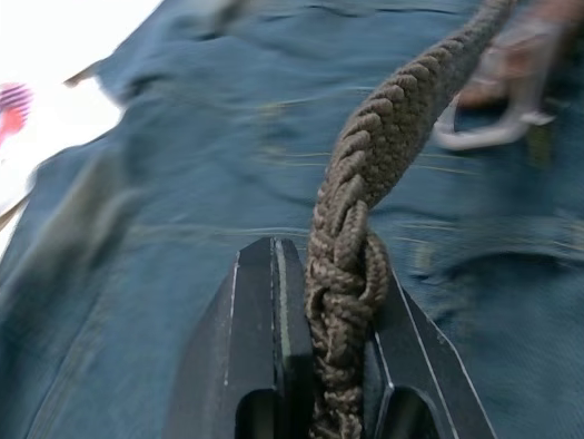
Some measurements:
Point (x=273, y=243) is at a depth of 8.1 centimetres.
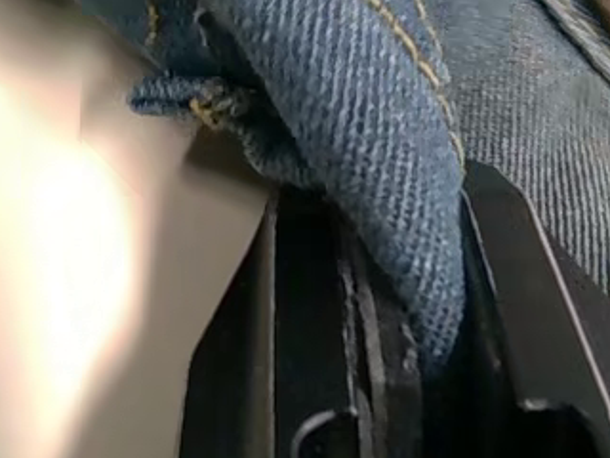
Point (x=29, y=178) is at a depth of 9.2 centimetres.
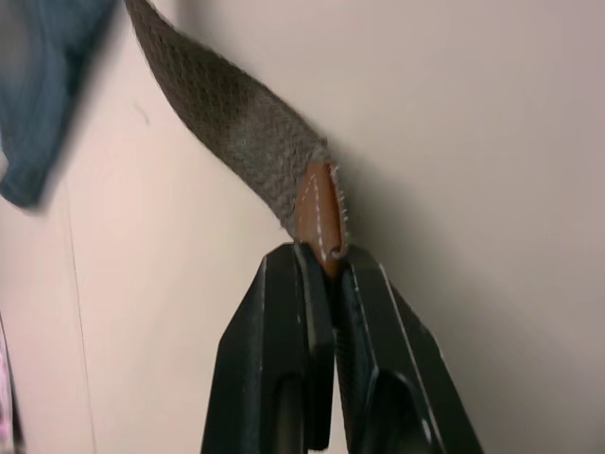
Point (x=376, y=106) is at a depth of 10.0 centimetres.
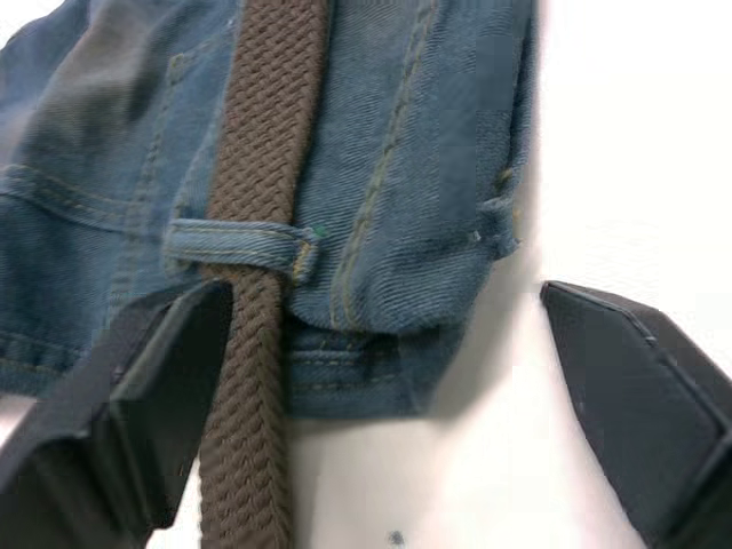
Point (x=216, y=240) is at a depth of 11.4 centimetres.
